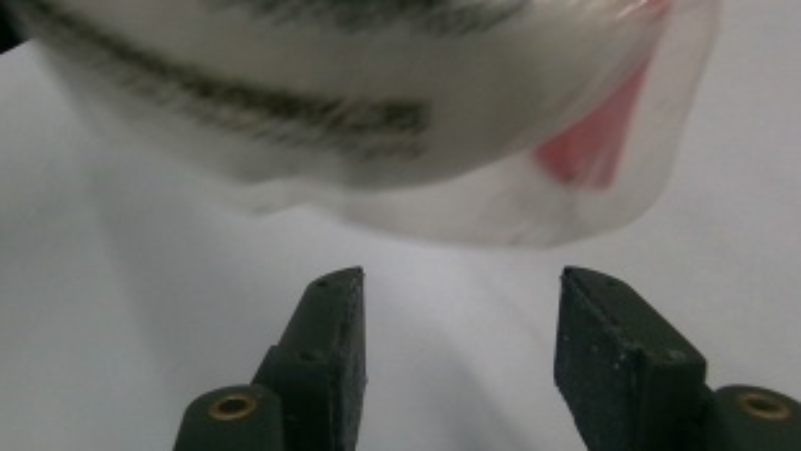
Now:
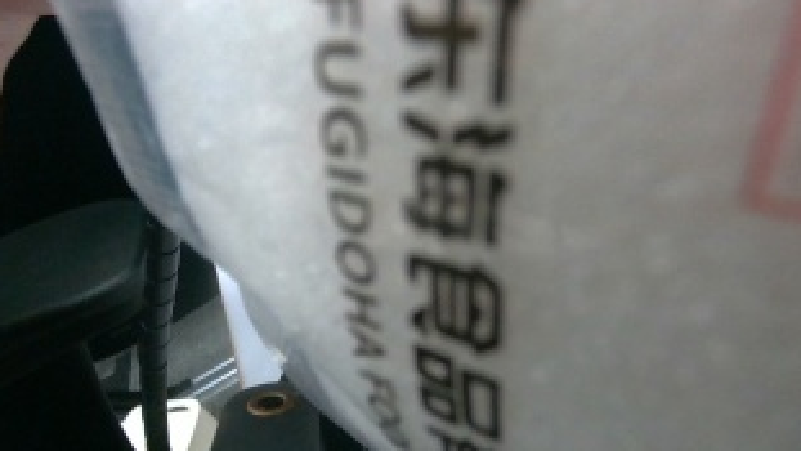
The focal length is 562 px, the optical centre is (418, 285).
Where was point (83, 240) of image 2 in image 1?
out of view
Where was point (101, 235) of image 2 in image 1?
out of view
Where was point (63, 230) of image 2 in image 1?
out of view
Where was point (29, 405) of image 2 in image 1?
out of view
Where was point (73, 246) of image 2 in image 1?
out of view
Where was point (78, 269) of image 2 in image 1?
out of view
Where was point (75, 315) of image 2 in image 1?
out of view
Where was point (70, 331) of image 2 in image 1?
out of view
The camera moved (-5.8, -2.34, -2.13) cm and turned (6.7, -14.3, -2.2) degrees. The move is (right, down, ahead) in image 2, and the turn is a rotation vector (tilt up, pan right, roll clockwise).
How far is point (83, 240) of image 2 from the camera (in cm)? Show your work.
Same point in image 1: out of view, so can't triangulate
Depth by eye: about 25.5 cm
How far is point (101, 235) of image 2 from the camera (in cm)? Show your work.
Same point in image 1: out of view, so can't triangulate
Depth by eye: about 25.6 cm
